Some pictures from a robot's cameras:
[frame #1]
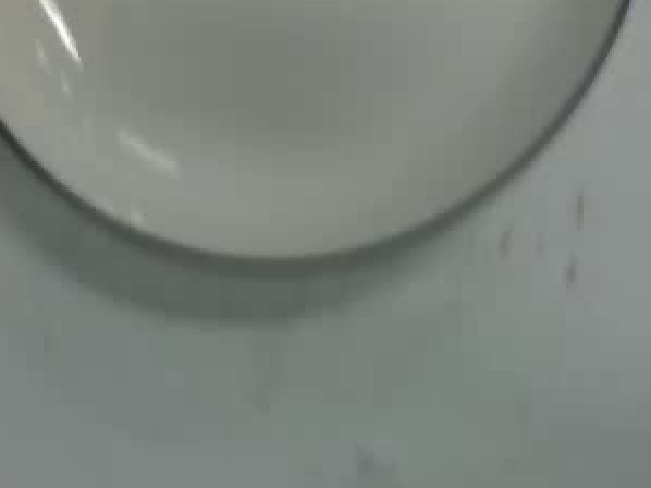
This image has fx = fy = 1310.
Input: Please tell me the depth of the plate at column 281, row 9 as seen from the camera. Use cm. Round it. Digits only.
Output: 37
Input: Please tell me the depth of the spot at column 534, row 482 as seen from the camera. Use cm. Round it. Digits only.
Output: 37
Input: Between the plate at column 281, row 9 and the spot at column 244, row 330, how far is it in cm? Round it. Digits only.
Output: 9
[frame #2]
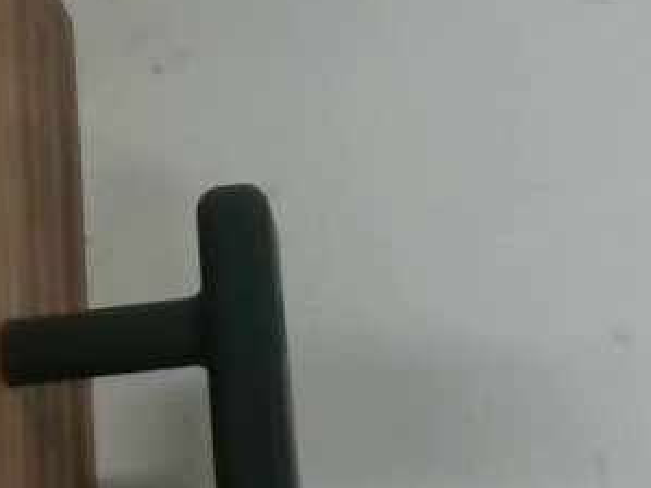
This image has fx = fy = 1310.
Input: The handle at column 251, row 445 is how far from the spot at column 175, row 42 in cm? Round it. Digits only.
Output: 14
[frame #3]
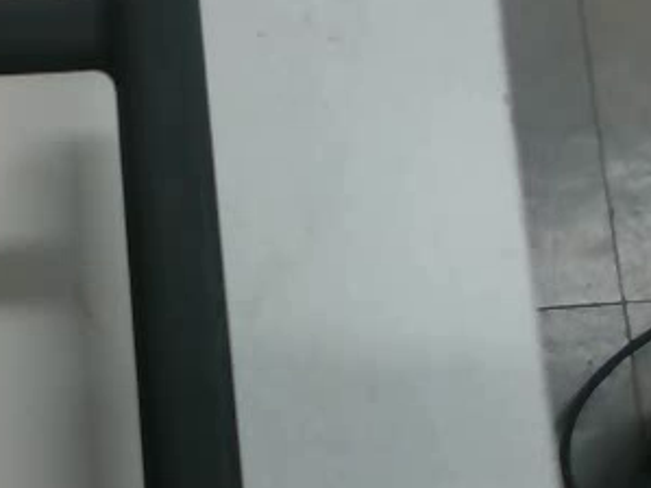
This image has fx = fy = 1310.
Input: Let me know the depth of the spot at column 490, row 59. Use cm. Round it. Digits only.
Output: 30
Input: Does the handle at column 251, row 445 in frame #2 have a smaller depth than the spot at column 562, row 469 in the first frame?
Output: Yes.
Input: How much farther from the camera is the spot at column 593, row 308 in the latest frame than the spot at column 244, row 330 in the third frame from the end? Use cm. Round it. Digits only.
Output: 66
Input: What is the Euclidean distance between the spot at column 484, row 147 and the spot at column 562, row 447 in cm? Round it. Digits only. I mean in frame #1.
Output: 9
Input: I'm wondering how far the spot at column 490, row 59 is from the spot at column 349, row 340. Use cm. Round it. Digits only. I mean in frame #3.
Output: 7
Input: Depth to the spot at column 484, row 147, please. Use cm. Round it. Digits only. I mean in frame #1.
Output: 35
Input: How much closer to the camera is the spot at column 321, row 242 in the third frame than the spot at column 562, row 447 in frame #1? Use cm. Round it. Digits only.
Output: 9
